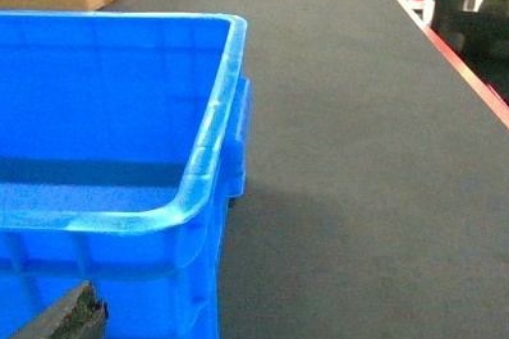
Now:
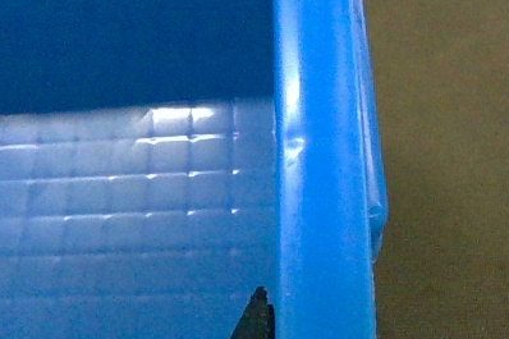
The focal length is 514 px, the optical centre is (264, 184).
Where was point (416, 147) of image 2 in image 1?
[321, 193]
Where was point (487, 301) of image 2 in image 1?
[362, 277]
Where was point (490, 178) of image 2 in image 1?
[374, 212]
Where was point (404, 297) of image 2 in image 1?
[298, 271]
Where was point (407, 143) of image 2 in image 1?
[315, 191]
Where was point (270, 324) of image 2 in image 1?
on the gripper
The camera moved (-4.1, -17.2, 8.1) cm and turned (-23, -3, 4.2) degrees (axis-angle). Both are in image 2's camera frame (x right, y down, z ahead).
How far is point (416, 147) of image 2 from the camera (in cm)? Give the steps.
Same point in image 1: (321, 193)
Lens distortion: small
Corrected for the turn = (321, 193) rotated by (23, 3, -4.2) degrees = (347, -30)
Shift in y = -30 - 147 = -177 px
Pixels from centre = -30 - 184 = -214 px
Depth = (focal length · move down - pixels from centre · move ahead) / shift = (514 · (-17.2) - (-214) · 8.1) / (-177) = (-8840.8 - (-1733.4)) / (-177) = -7107.4 / (-177) = 40.2 cm
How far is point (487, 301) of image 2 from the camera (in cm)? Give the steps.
Same point in image 1: (362, 277)
Lens distortion: small
Corrected for the turn = (362, 277) rotated by (23, 3, -4.2) degrees = (391, 59)
Shift in y = 59 - 301 = -242 px
Pixels from centre = 59 - 184 = -125 px
Depth = (focal length · move down - pixels from centre · move ahead) / shift = (514 · (-17.2) - (-125) · 8.1) / (-242) = (-8840.8 - (-1012.5)) / (-242) = -7828.3 / (-242) = 32.3 cm
